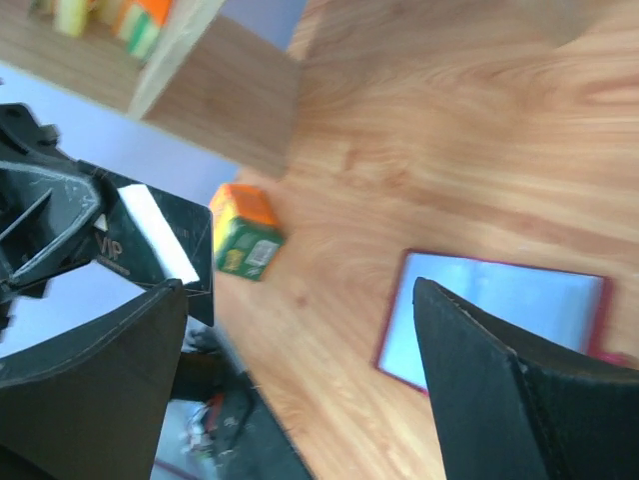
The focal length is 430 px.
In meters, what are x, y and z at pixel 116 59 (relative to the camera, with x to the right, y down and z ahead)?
(-0.235, -0.208, 0.479)

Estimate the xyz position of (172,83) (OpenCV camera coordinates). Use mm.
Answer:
(-183, -194, 521)

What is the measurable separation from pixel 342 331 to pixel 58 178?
0.282 metres

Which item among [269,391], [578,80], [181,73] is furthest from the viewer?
[181,73]

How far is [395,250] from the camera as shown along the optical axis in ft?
1.256

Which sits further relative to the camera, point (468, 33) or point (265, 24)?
point (265, 24)

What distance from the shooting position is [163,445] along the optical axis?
0.632 metres

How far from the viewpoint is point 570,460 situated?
6.6cm

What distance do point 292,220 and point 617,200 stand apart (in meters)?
0.359

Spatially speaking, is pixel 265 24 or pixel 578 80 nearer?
pixel 578 80

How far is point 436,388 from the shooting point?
12.4 centimetres

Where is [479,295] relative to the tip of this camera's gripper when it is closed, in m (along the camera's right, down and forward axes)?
(0.121, 0.020, 0.146)

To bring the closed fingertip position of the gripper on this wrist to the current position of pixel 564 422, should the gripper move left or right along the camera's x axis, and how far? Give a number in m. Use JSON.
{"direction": "right", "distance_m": 0.049}

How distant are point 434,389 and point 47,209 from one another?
0.631ft

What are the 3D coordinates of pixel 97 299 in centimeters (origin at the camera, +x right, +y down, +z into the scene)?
(-40.4, 10.8, 75.6)

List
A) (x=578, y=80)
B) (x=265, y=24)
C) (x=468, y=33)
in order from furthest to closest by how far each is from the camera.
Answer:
(x=265, y=24)
(x=468, y=33)
(x=578, y=80)

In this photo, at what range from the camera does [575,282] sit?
0.818 ft

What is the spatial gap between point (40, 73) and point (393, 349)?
0.449m

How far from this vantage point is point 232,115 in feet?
1.862

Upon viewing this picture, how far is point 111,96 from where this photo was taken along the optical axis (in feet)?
1.555

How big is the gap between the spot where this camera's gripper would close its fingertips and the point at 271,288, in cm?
39.4

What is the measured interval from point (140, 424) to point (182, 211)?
0.078m

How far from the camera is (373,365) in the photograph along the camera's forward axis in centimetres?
36.1

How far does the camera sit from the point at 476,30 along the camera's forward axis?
0.384 metres

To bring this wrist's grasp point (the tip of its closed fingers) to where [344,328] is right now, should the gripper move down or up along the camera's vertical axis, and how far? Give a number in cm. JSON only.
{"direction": "down", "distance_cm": 6.6}

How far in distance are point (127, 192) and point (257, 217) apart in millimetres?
377
